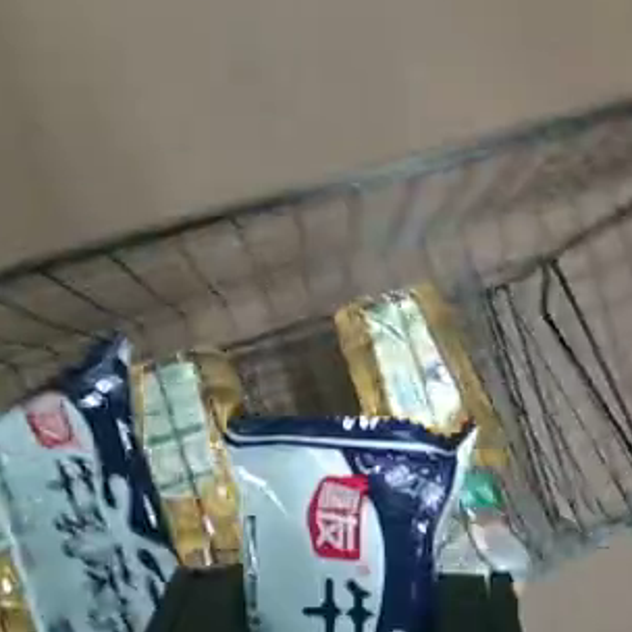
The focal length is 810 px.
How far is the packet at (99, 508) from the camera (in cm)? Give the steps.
Real size ≈ 3.9 cm
Endpoints: (9, 535), (154, 493)
Apparent size = √((154 − 9)² + (535 − 493)²) = 151 px
Distance from the camera = focal length × real size ÷ apparent size = 810 × 3.9 ÷ 151 = 20.9 cm
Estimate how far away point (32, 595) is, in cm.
21.2
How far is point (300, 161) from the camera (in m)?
0.60
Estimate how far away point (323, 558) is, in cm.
11.9
